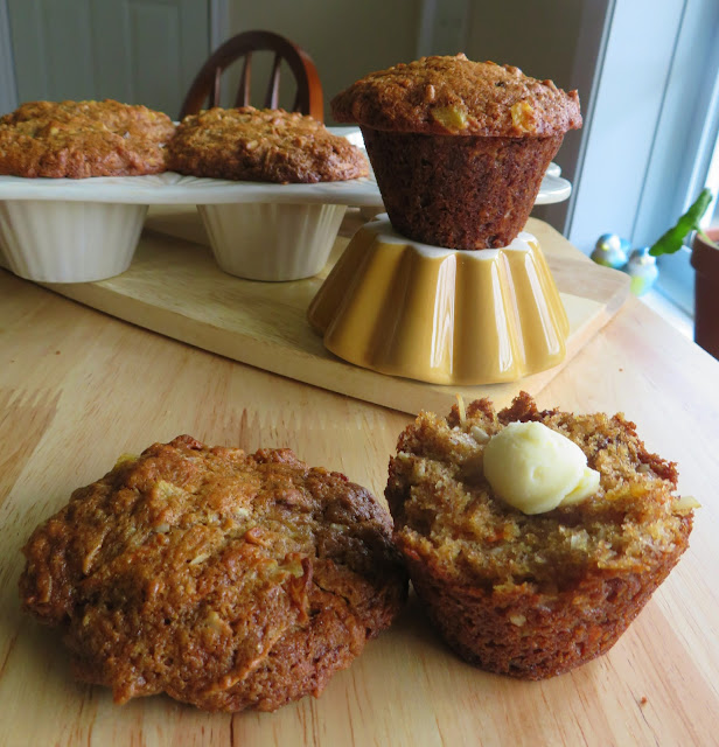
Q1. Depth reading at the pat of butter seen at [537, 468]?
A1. That's 27.0 cm.

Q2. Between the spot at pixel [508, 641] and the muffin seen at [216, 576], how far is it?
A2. Straight line: 7.6 cm.

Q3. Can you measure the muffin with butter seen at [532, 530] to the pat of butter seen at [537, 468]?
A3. Around 1.6 cm.

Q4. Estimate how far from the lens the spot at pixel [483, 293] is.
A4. 39.1 cm, roughly.

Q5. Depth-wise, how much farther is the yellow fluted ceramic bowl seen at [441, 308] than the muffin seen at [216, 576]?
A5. The gap is 12.4 cm.

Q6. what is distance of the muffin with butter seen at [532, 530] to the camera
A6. The muffin with butter seen at [532, 530] sits about 27.2 cm away.

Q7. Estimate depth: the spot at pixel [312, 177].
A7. The camera is 45.6 cm from the spot at pixel [312, 177].

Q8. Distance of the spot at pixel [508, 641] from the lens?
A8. Close to 27.1 cm.

